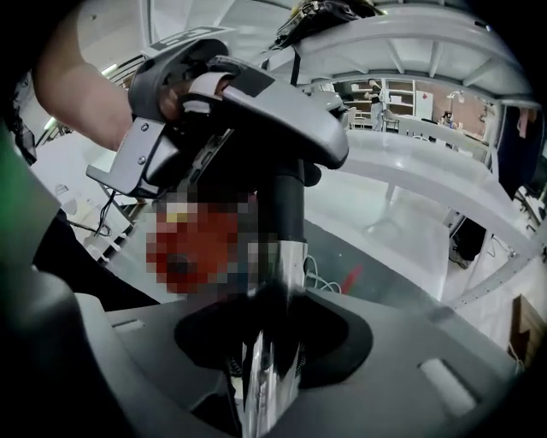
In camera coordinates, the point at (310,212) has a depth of 35.3 in.
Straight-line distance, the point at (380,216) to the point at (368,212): 3.2 in.
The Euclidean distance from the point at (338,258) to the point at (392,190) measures 31.5 in.
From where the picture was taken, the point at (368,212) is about 29.4 in away.
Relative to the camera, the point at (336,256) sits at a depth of 20.0 in.
